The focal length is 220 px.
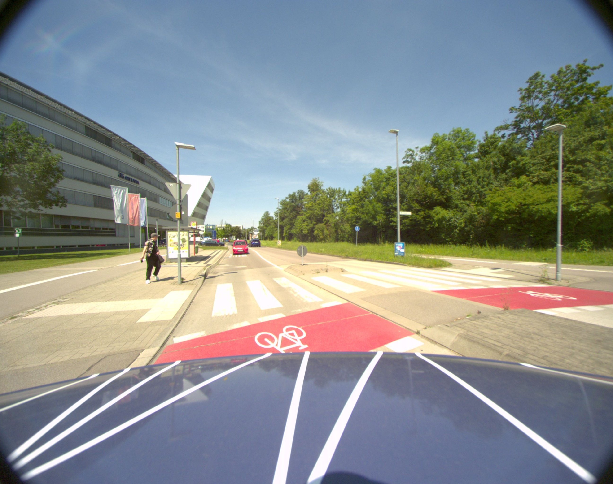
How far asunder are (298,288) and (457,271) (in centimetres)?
844

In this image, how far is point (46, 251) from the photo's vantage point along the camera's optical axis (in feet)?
84.3

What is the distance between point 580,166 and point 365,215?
61.1 feet

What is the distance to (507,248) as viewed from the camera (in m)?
16.9

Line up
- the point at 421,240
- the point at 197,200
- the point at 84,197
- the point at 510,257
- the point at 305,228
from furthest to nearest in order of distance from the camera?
the point at 197,200 → the point at 305,228 → the point at 84,197 → the point at 421,240 → the point at 510,257

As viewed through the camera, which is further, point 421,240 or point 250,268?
point 421,240

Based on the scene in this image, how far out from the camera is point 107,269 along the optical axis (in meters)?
11.9

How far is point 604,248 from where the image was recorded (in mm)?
12940

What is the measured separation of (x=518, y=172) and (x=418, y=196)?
7.72 m

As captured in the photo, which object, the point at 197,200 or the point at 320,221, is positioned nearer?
the point at 320,221

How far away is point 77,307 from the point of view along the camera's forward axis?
5385 mm

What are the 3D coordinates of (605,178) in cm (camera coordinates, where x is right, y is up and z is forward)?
(1743, 386, 1262)

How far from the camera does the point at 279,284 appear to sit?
8066 millimetres

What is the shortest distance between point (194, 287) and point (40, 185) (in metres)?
18.7

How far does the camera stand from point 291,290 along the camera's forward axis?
6912 millimetres

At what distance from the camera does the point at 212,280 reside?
9559 millimetres

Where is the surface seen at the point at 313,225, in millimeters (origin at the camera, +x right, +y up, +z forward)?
(1323, 4421, 49975)

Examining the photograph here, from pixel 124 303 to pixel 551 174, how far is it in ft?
81.2

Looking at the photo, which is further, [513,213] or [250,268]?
[513,213]

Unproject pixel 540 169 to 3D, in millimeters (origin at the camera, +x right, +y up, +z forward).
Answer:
(18765, 6012, 17322)

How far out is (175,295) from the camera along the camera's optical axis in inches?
269

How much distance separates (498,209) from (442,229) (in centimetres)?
610

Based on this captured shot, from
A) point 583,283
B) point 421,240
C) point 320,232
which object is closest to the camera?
point 583,283
